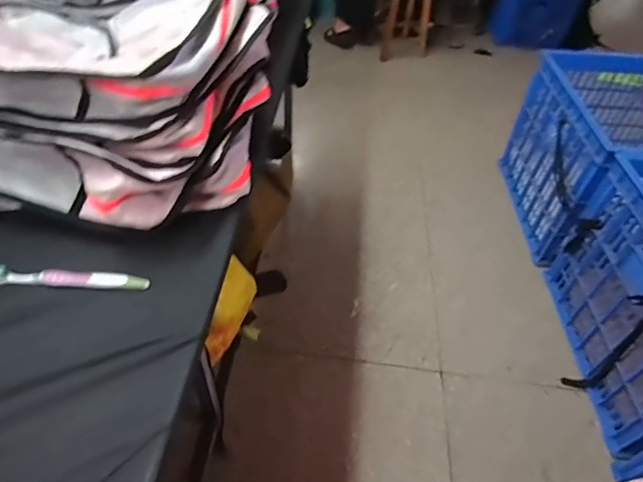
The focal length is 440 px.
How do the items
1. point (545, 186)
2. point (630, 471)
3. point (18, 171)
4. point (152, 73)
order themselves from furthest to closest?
point (545, 186)
point (630, 471)
point (18, 171)
point (152, 73)

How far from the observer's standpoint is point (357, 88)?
2.370 metres

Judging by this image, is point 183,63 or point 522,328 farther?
point 522,328

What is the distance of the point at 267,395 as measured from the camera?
111.4 cm

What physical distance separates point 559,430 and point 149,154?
122.5 centimetres

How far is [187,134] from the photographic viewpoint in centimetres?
49.9

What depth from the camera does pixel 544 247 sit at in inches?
60.43

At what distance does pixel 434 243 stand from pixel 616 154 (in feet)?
1.962

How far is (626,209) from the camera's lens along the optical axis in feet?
3.868

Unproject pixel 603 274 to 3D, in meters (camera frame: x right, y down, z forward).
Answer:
(0.769, 0.092, 1.256)

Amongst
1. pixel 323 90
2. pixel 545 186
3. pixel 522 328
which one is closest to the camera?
pixel 522 328

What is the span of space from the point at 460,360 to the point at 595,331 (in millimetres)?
366

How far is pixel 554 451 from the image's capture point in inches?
45.36

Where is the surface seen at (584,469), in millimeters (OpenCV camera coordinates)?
(644, 563, 1127)

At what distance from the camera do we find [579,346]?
1.317 meters

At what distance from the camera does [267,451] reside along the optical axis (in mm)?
1039

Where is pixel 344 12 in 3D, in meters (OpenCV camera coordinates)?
(0.125, -1.296, 2.516)

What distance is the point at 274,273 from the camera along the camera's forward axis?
1.134 meters

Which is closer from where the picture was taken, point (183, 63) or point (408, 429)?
point (183, 63)

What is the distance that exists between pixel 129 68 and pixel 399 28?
237.6 centimetres

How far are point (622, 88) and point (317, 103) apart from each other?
4.216 feet

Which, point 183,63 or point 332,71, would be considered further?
point 332,71

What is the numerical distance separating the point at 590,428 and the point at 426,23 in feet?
6.647
